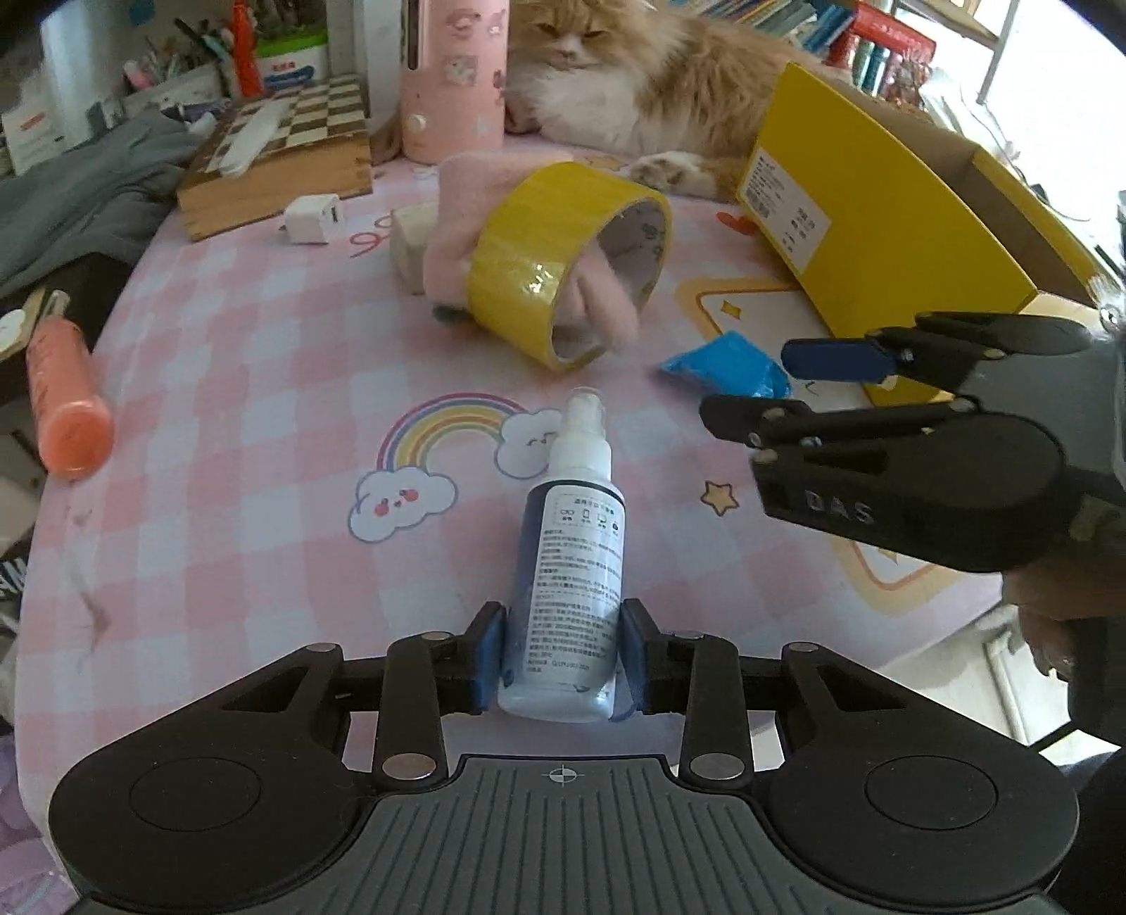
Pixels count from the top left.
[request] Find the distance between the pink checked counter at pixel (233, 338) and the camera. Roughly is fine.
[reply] About 23 cm.
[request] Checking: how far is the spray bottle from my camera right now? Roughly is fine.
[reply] About 14 cm.
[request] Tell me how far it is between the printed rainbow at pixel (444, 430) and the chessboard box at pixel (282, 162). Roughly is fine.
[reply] About 25 cm.
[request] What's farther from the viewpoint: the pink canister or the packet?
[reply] The pink canister.
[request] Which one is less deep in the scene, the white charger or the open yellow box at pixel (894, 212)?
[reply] The open yellow box.
